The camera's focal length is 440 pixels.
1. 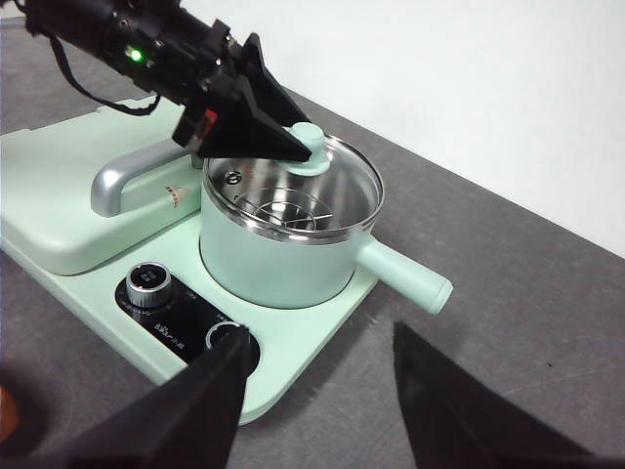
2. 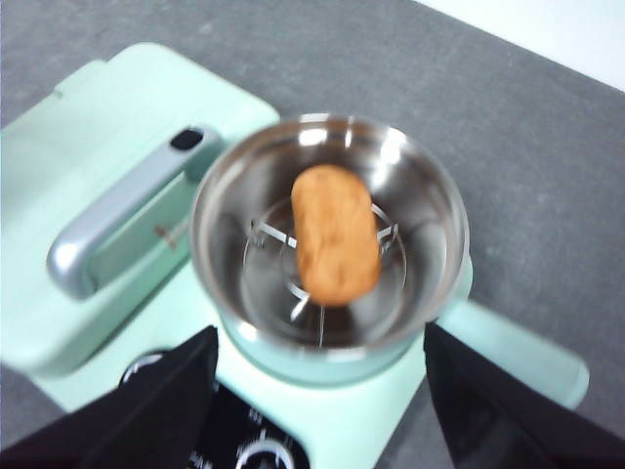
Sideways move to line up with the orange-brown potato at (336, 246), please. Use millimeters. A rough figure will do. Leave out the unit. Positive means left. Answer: -8
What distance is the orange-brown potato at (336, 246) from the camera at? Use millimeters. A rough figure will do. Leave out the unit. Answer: 243
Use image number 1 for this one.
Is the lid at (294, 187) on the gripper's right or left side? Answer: left
